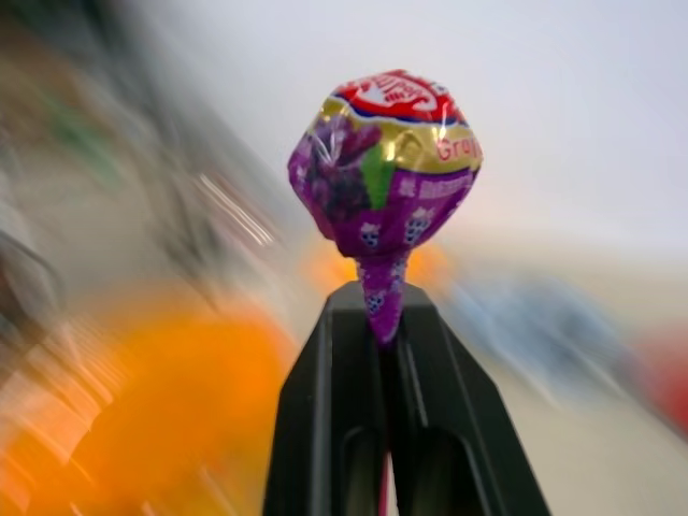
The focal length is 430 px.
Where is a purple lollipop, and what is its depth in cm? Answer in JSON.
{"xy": [384, 177], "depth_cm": 6.3}
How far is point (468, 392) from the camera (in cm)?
6.2
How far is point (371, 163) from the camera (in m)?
0.063
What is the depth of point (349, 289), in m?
0.085
